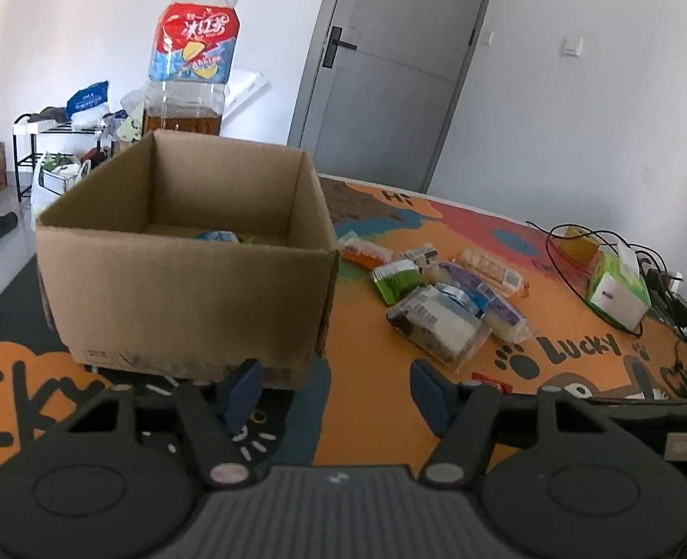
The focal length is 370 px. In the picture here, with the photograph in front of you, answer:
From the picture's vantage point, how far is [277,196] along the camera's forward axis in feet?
1.141

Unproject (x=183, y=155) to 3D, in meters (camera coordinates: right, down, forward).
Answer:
(-0.151, -0.117, 0.311)

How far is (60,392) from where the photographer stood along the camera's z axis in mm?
167

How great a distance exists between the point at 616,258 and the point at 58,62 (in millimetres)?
2523

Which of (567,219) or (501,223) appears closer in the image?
(501,223)

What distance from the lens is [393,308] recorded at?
0.972ft

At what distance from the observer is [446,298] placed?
0.316 m

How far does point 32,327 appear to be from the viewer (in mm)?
193

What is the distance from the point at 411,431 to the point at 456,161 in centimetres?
191.5

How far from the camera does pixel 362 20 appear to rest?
1.579 metres

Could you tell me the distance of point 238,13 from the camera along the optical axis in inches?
57.16

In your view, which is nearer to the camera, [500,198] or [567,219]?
[567,219]

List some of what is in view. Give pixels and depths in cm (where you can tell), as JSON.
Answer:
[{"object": "green tissue box", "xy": [621, 290], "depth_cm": 42.9}, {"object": "blue-white packet", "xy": [216, 236]}, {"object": "open cardboard box", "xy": [184, 270], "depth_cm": 15.3}, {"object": "large tea bottle", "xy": [192, 53], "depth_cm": 36.4}, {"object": "yellow box", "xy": [579, 243], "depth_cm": 62.1}]

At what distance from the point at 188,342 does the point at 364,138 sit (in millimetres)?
1995

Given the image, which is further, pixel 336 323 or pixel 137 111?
pixel 137 111

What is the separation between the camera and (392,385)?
0.838ft

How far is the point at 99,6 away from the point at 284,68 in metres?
1.156

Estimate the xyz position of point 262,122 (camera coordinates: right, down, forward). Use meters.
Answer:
(-0.434, -0.847, 1.829)
